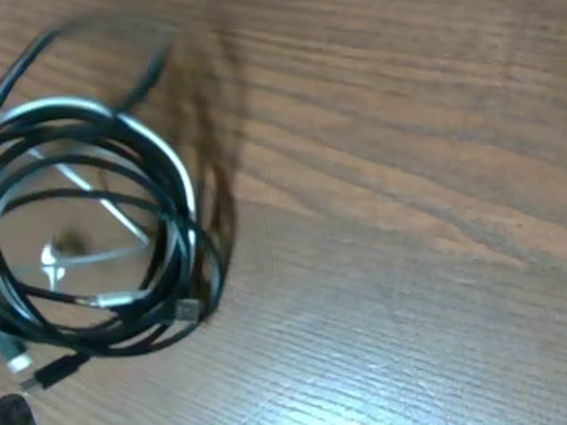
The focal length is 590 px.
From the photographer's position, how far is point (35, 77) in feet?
1.331

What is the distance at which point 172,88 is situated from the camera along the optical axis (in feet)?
1.169

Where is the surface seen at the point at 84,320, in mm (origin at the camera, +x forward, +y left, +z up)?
(363, 120, -66)

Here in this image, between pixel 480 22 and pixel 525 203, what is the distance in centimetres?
9.0

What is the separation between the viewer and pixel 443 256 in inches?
10.89

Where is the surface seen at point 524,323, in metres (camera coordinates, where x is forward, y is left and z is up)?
(0.257, -0.108, -0.050)

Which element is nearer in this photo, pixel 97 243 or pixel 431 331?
pixel 431 331

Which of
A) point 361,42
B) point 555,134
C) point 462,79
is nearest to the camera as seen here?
point 555,134

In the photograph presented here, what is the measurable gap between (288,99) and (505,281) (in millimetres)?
147

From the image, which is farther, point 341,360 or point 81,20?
point 81,20

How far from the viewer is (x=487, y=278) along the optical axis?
0.267m

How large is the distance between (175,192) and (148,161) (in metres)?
0.022

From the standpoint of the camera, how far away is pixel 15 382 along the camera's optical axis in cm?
38.4

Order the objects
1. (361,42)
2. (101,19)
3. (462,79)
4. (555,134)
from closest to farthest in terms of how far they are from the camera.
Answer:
(555,134) → (462,79) → (361,42) → (101,19)

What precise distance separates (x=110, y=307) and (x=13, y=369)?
8.9cm

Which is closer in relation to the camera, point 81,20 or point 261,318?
point 261,318

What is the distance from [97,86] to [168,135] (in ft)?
0.216

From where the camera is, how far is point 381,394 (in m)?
0.281

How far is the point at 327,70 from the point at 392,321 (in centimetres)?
13.5

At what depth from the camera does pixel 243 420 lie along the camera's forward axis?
1.020 feet

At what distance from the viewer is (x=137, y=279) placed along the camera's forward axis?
13.80 inches

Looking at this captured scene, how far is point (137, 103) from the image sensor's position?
14.39 inches

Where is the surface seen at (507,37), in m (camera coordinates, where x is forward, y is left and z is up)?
(0.276, -0.106, 0.082)
